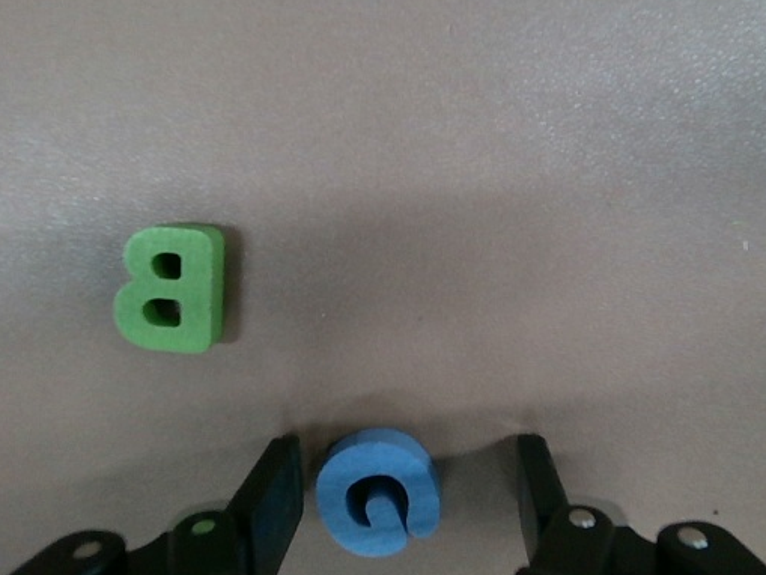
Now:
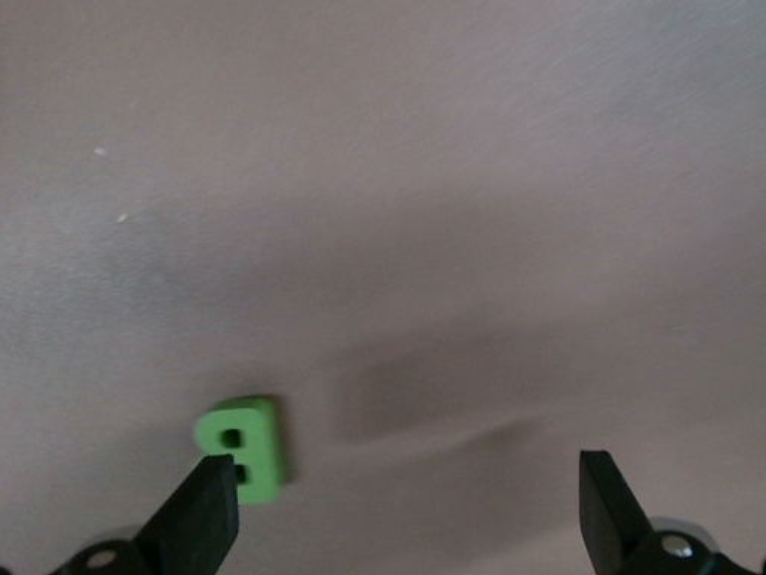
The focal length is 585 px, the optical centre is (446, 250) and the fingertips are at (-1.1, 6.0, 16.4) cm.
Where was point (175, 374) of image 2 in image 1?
[117, 177]
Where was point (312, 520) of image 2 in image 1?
[245, 389]
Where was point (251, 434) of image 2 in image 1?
[193, 263]
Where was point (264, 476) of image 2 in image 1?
[198, 320]
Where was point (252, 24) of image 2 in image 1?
out of view
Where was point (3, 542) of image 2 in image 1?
out of view
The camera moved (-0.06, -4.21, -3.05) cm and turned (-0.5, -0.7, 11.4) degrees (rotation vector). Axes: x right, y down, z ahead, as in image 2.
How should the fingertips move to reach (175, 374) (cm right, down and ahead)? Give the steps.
Match in image 1: (117, 177)
Lens distortion: small
Without the rotation = (117, 177) rotated by (0.5, 0.7, -11.4) degrees = (118, 238)
Disparity in y = 238 - 374 = -136 px
Pixels from centre = 238 - 250 = -12 px
Depth = (focal length * move down - pixels from centre * move ahead) / disparity = (585 * (-4.21) - (-12) * (-3.05)) / (-136) = (-2462.85 - 36.6) / (-136) = -2499.45 / (-136) = 18.4 cm
Right of the camera = (x - centre x) * depth / focal length = (175 - 446) * 18.4 / 585 = -8.5 cm
Down from the camera = (y - centre y) * depth / focal length = (374 - 250) * 18.4 / 585 = 3.9 cm
Offset = (right, down, depth) - fingertips = (-8.5, 3.9, 18.4) - (-1.1, 6.0, 16.4) = (-7.4, -2.1, 2.0) cm
Between the fingers? no
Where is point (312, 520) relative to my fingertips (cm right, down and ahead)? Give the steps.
Match in image 1: (245, 389)
Lens distortion: small
Without the rotation = (245, 389) rotated by (0.5, 0.7, -11.4) degrees = (284, 419)
Disparity in y = 419 - 520 = -101 px
Pixels from centre = 419 - 250 = 169 px
Depth = (focal length * move down - pixels from centre * move ahead) / disparity = (585 * (-4.21) - 169 * (-3.05)) / (-101) = (-2462.85 - (-515.45)) / (-101) = -1947.4 / (-101) = 19.3 cm
Right of the camera = (x - centre x) * depth / focal length = (312 - 446) * 19.3 / 585 = -4.4 cm
Down from the camera = (y - centre y) * depth / focal length = (520 - 250) * 19.3 / 585 = 8.9 cm
Offset = (right, down, depth) - fingertips = (-4.4, 8.9, 19.3) - (-1.1, 6.0, 16.4) = (-3.3, 2.9, 2.9) cm
Between the fingers? no
